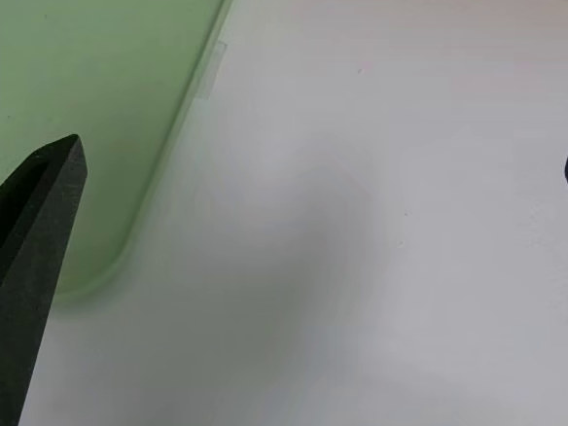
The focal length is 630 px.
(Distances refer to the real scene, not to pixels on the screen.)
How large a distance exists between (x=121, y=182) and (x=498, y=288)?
6.48 inches

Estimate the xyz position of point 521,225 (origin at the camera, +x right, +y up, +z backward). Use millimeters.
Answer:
(103, -5, -277)

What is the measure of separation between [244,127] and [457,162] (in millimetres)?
96

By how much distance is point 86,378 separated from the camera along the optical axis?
0.791 ft

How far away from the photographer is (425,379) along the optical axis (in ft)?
0.829

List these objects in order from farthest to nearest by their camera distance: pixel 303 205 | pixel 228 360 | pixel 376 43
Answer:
pixel 376 43 → pixel 303 205 → pixel 228 360

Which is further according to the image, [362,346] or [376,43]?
[376,43]

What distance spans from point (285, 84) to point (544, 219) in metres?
0.129

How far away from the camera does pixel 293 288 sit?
25.9 cm

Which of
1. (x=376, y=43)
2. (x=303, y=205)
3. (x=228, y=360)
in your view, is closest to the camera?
(x=228, y=360)

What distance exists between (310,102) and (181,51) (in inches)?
2.52

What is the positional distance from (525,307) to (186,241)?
14.3 cm

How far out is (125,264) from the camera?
10.07 inches

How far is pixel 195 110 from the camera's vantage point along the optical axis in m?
0.280

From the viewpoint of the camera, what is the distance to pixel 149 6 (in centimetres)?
29.1

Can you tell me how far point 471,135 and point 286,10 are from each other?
0.105m

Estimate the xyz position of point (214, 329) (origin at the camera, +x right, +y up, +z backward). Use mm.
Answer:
(-28, -46, -251)

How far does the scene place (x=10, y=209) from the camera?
9.6 cm

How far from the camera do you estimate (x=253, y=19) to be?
29.7cm

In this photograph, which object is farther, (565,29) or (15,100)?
(565,29)

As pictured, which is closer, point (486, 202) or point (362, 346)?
point (362, 346)

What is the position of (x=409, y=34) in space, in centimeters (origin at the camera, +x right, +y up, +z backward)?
(6.1, 8.6, -30.2)

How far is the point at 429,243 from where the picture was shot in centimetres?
27.0
